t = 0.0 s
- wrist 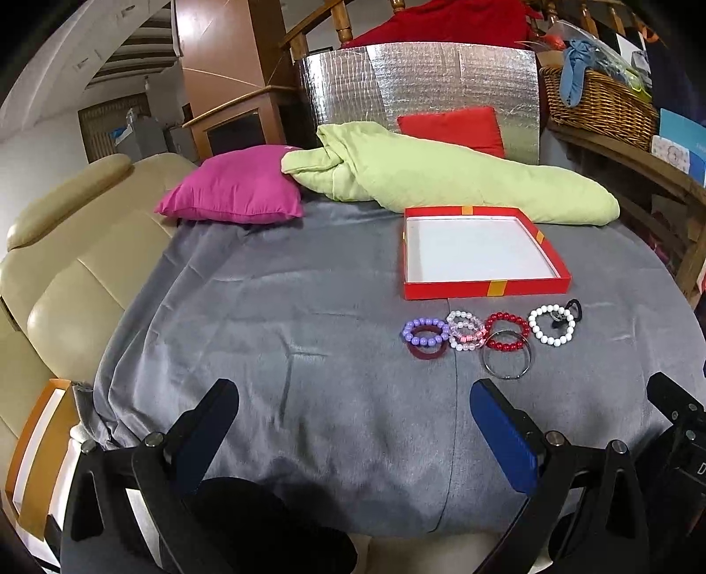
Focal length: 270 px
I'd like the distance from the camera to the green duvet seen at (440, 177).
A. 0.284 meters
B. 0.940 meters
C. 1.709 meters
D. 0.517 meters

D

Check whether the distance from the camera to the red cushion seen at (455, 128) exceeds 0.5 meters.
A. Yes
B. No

A

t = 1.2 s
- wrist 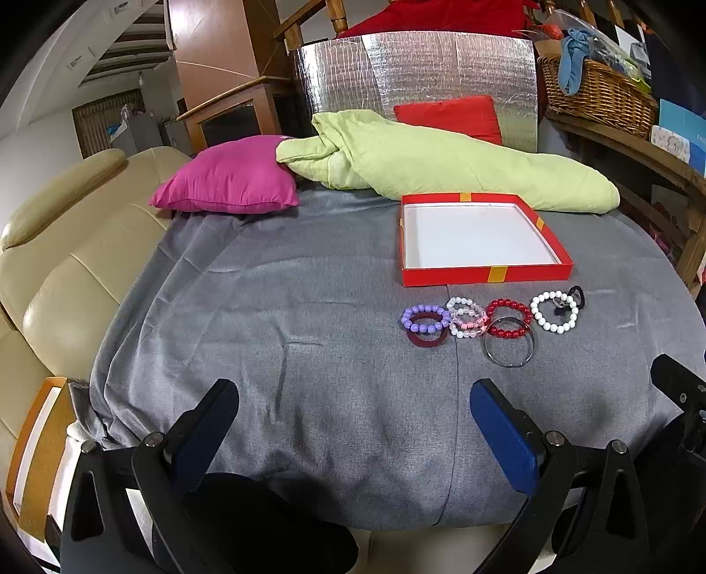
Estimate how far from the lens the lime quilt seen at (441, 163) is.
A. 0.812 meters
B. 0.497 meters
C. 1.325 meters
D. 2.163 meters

B

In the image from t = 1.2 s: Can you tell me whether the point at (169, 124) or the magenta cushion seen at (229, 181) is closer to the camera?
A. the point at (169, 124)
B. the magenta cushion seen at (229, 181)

B

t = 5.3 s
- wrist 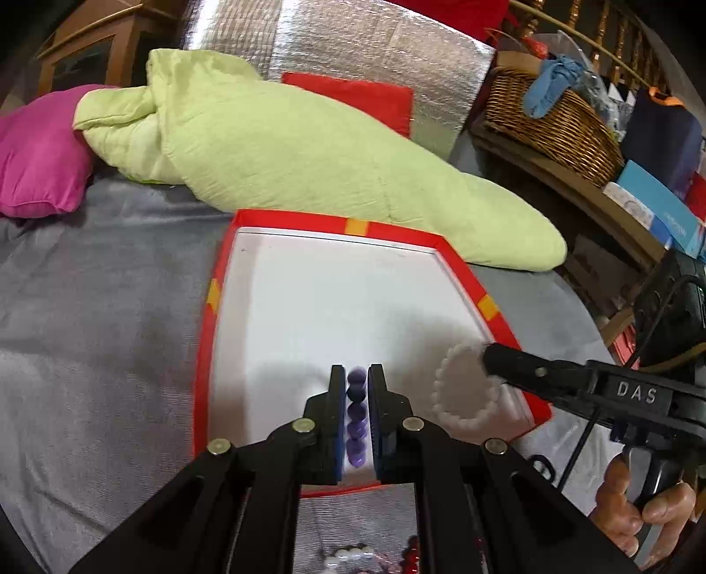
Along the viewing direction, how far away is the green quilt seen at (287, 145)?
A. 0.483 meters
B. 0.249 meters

B

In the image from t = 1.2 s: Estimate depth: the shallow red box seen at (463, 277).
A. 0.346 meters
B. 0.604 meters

A

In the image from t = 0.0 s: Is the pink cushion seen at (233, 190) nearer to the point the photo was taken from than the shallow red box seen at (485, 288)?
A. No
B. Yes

A

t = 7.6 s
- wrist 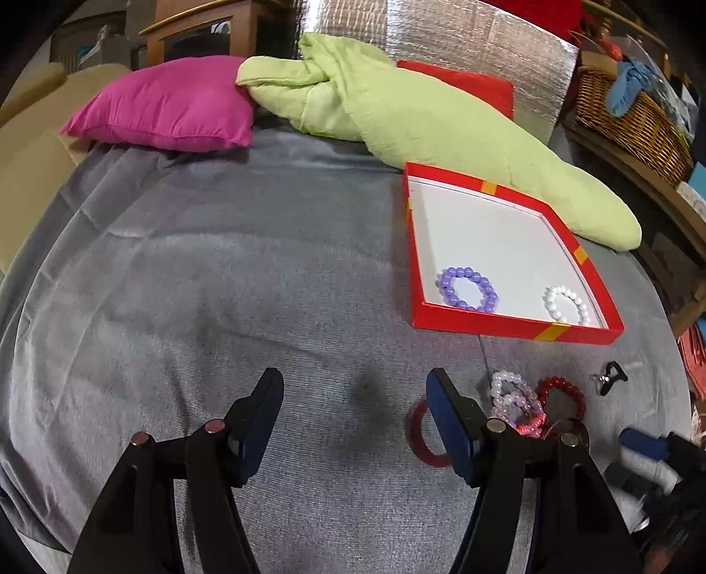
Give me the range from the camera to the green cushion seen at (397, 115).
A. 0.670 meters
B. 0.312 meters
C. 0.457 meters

B

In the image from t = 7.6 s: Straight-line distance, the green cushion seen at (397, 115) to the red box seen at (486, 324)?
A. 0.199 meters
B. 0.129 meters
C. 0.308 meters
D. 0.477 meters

C

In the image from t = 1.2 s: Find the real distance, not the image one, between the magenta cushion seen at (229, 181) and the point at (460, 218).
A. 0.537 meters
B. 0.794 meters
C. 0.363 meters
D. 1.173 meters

A

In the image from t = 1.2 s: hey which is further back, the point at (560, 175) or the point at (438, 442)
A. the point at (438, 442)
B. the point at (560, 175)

B

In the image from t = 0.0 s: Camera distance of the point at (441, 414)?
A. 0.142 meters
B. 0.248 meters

B

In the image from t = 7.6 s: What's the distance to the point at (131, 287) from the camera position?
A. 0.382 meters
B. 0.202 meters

B

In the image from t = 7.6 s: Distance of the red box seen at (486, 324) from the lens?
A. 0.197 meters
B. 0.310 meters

A

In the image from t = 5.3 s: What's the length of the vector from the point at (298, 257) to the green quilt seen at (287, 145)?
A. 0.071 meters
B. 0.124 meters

B

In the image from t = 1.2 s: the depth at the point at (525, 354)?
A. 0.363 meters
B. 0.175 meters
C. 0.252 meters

C

